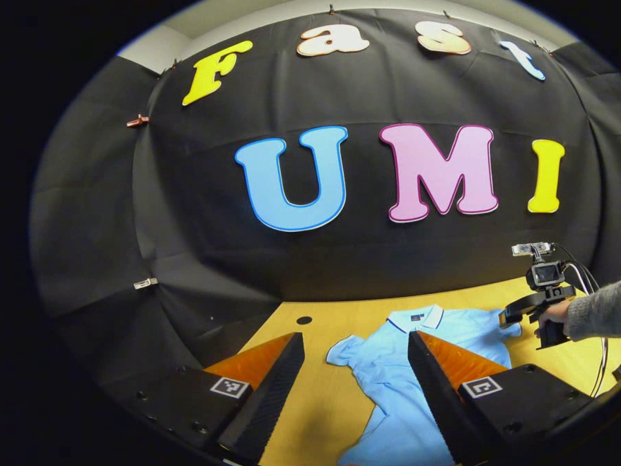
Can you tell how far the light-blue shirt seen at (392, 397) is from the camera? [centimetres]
Close to 27.5 centimeters.
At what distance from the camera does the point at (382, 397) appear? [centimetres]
28.3 centimeters or so.
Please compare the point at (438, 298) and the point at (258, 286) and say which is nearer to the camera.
It looks like the point at (438, 298) is nearer.
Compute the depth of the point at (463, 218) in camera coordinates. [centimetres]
Somewhere near 53.6 centimeters.
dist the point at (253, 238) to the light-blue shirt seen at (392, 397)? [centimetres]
roughly 61.2 centimeters
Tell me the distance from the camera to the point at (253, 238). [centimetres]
Its depth is about 69.0 centimeters.
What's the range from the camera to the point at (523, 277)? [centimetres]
Estimated at 52.1 centimeters.
